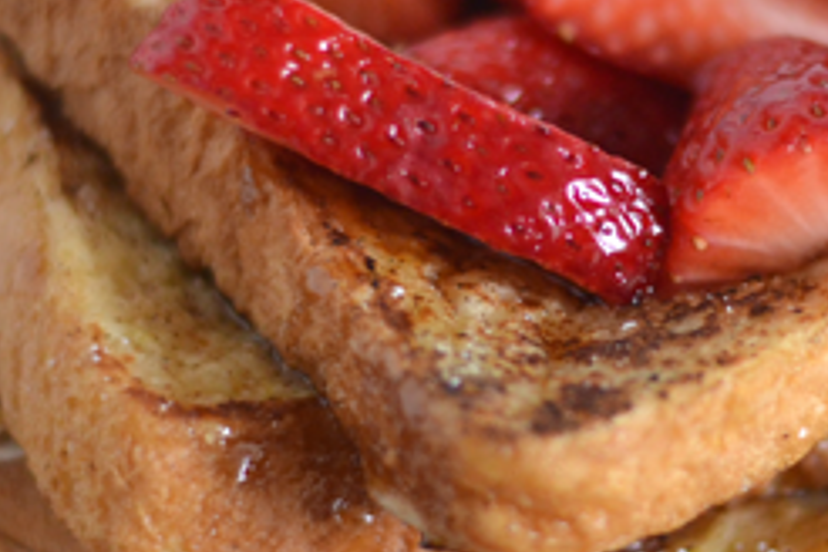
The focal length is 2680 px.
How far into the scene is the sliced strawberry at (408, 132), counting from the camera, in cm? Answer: 21 cm.
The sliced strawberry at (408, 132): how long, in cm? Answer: 4 cm.
